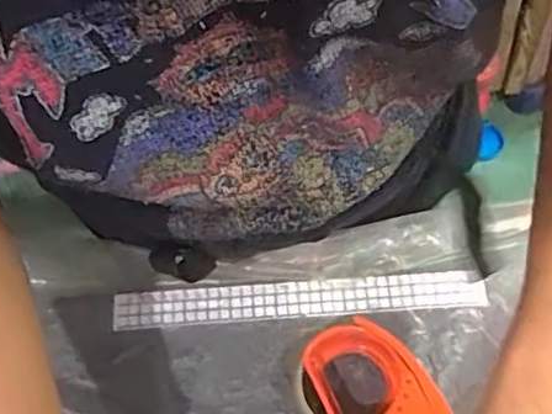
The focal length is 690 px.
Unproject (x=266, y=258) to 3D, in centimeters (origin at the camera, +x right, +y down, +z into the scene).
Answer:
(-0.8, 4.5, 60.6)

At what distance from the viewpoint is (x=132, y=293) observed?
616 millimetres

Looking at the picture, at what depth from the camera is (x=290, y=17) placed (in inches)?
10.34

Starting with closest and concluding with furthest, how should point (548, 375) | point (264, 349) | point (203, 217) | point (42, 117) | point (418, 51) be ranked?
point (42, 117)
point (418, 51)
point (548, 375)
point (203, 217)
point (264, 349)

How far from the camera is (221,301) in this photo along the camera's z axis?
1.994 feet

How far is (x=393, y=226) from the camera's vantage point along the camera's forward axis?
0.605 meters

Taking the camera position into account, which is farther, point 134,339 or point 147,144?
point 134,339

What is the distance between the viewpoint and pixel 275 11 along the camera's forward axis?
262 mm

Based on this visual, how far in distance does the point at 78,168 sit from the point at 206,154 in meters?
0.062

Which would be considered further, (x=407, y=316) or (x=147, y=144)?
(x=407, y=316)

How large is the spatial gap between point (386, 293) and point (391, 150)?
249 millimetres

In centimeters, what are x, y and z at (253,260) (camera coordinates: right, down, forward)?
(-2.0, 4.7, 60.7)

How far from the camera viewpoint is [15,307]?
0.435 m

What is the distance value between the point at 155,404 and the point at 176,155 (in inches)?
12.39

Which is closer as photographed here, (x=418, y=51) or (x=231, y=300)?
(x=418, y=51)

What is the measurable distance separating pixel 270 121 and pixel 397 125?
3.09 inches

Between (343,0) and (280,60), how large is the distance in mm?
51

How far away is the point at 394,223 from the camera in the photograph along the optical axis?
60.5cm

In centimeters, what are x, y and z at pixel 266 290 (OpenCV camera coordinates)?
(-0.8, 7.4, 61.1)

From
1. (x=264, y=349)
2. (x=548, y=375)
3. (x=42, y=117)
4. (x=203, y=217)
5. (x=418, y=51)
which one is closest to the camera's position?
(x=42, y=117)

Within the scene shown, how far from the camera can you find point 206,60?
289 mm

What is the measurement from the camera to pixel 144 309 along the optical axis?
60.8 centimetres

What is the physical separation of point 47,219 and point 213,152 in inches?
13.13
